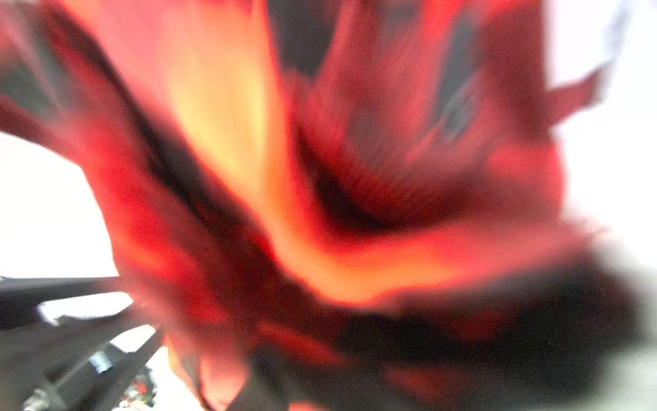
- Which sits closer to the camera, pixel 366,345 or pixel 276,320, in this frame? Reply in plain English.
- Pixel 366,345, I think.
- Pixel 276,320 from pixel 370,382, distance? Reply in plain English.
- Approximately 6.1 cm.
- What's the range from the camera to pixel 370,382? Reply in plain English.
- The camera is 10.0 cm from pixel 370,382.
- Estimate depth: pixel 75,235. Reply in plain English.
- Roughly 24.8 cm.
